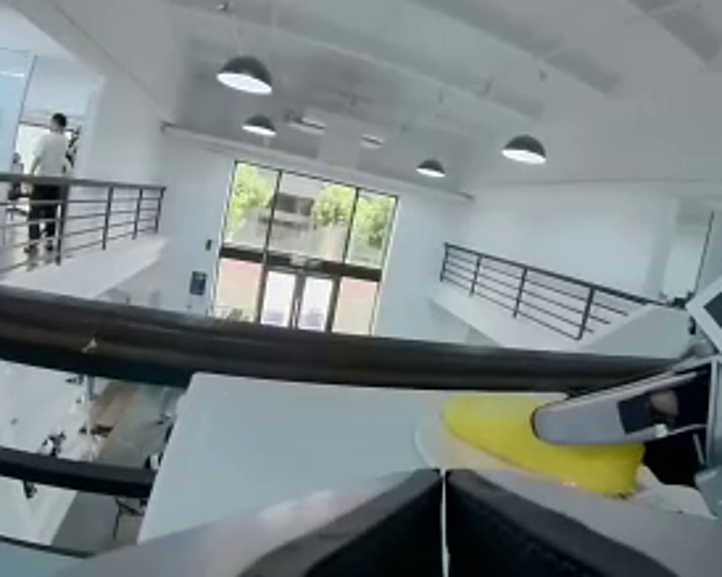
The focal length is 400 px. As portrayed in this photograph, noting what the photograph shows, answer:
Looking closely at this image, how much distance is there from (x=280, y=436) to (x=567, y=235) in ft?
17.89

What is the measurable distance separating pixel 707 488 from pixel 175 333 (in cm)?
51.8

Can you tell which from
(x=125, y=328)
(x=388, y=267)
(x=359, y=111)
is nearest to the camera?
(x=125, y=328)

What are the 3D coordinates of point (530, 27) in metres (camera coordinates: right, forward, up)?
(1.716, 3.520, 2.825)

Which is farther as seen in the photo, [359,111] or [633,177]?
[359,111]

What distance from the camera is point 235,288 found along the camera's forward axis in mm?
7085

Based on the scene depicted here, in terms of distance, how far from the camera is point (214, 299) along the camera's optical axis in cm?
704.1

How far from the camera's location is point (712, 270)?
11.951 ft

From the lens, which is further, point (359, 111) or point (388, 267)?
point (388, 267)

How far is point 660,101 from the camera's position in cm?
359.8

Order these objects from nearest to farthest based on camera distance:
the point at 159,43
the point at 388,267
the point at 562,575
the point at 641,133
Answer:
the point at 562,575 → the point at 641,133 → the point at 159,43 → the point at 388,267

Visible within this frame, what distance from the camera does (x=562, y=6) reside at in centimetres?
300.3

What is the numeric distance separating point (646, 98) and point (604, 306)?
8.760 feet

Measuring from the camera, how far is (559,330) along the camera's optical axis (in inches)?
182.06

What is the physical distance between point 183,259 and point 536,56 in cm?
614.2

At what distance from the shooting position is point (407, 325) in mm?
6966

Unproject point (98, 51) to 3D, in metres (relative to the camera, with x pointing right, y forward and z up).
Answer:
(-2.845, 3.577, 2.417)

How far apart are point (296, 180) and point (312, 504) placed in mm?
7159

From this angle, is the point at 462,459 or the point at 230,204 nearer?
the point at 462,459

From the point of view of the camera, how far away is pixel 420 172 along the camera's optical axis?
654.4cm

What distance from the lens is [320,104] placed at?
19.828 feet

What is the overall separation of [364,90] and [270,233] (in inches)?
114.09

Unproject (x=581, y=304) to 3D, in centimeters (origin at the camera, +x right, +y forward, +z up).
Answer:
(277.9, 455.5, -21.6)
